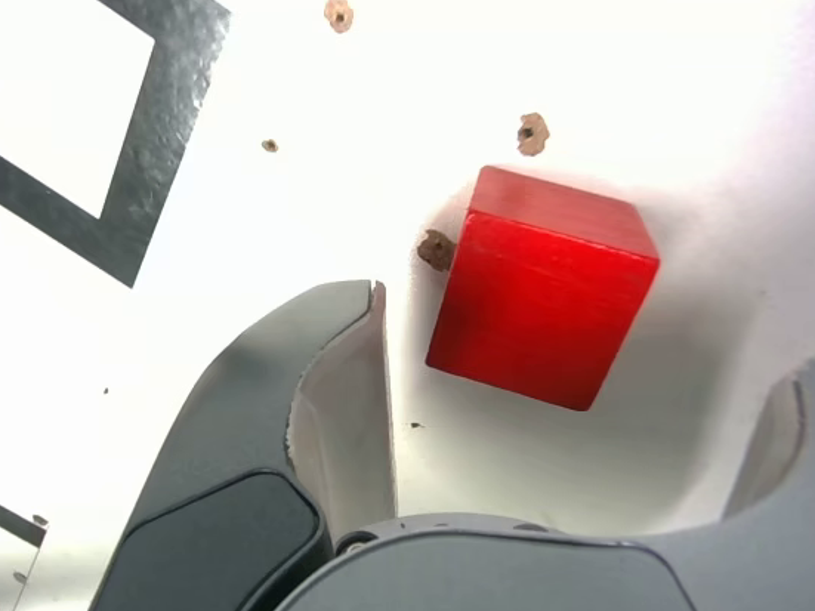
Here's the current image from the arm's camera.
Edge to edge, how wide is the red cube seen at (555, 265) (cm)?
3.9 centimetres
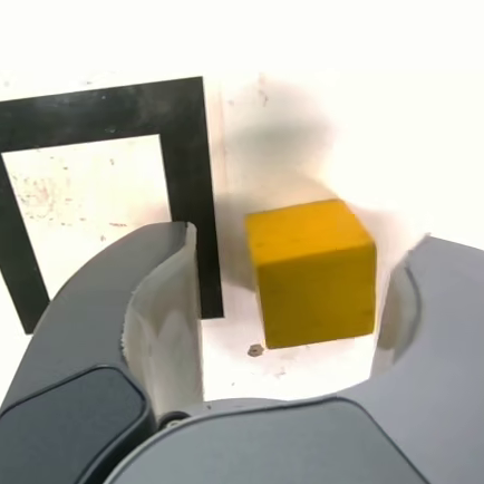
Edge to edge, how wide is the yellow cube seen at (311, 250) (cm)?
4.0 centimetres
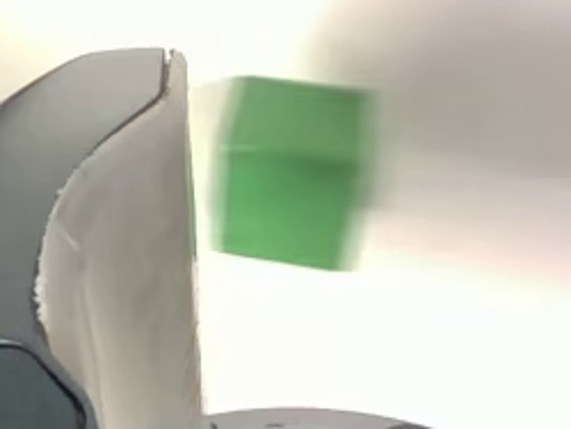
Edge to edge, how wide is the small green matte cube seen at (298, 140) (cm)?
4.0 centimetres
